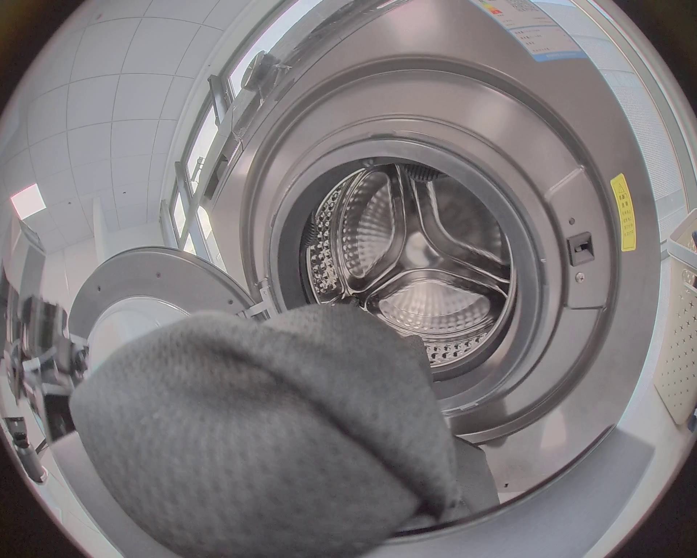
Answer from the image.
drum position in the image ... (428, 275)
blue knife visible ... N
measured depth of pixel (198, 155) ... 62.7 in
camera proximity pixel (406, 293) vs pixel (472, 213) ... pixel (472, 213)
